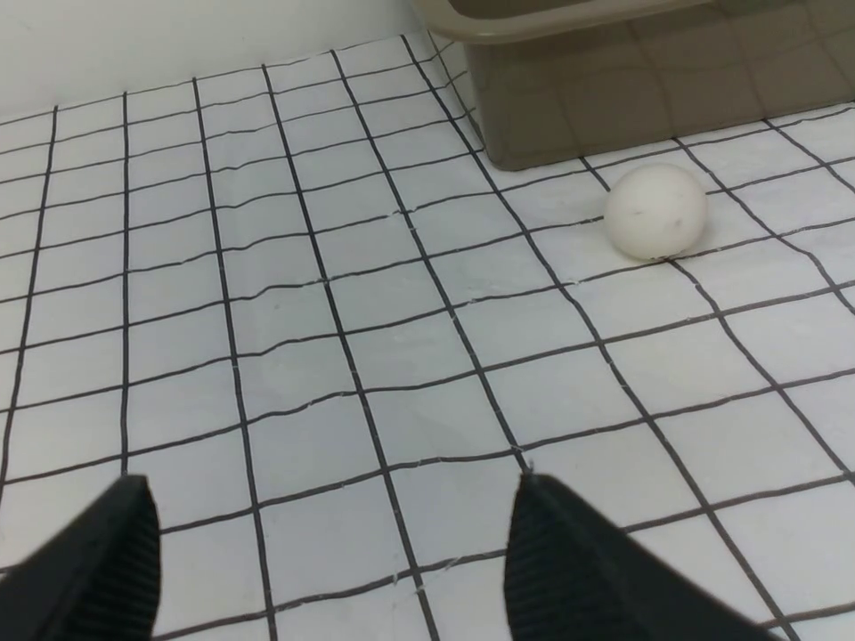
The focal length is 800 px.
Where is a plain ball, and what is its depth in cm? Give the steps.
Position in the image: (658, 201)
Endpoints: (656, 164), (656, 258)
Apparent size = 258 - 164 = 94 px
True size ≈ 4.0 cm
Distance from the camera = focal length × true size / apparent size = 800 × 4.0 / 94 = 34.0 cm
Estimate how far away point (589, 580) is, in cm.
9.0
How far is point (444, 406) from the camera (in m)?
0.306
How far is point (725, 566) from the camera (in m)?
0.246
